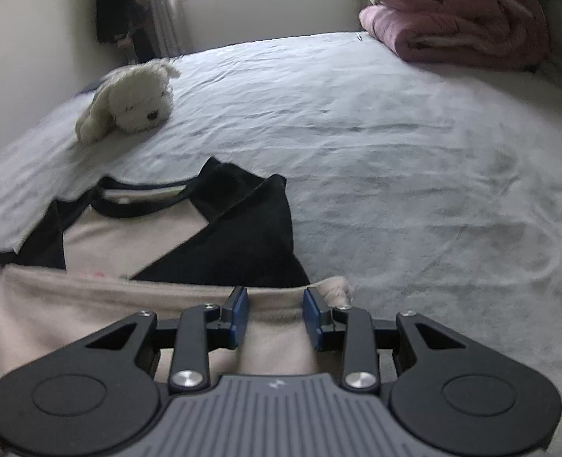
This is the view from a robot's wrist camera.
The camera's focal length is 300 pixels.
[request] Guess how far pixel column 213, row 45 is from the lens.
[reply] Depth: 82.4 in.
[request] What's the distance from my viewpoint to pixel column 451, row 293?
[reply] Its depth is about 6.4 in.
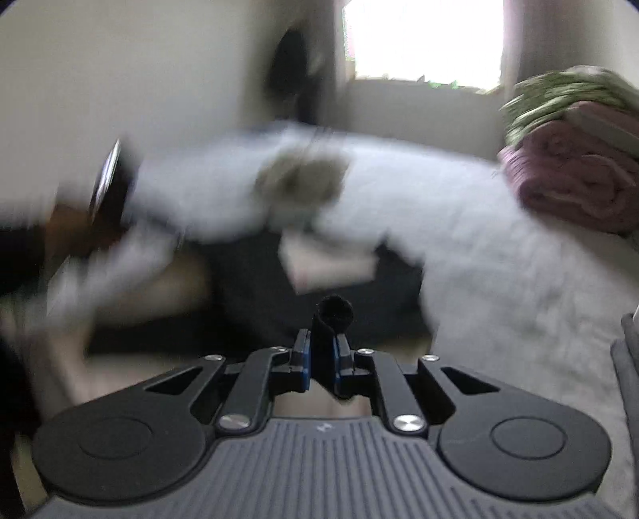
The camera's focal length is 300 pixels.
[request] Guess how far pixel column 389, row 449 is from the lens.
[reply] Depth: 2.0 in.
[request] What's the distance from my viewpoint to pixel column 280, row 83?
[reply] Its depth is about 90.5 in.
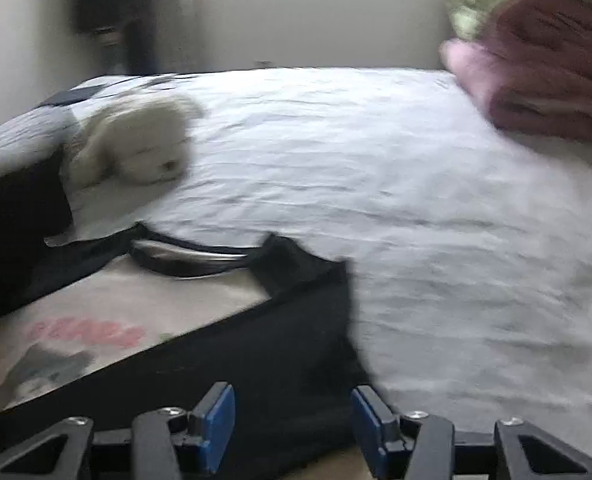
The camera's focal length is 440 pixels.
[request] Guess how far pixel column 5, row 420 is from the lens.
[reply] Depth: 9.1 in.
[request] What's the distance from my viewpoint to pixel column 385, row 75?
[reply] Its depth is about 51.4 in.
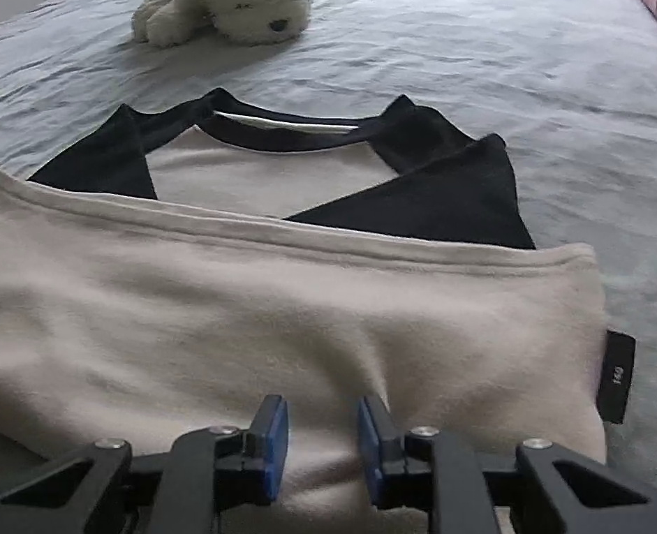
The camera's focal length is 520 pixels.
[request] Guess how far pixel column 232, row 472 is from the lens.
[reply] Depth: 3.4 in.
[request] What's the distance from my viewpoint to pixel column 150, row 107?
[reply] Its depth is about 17.2 in.
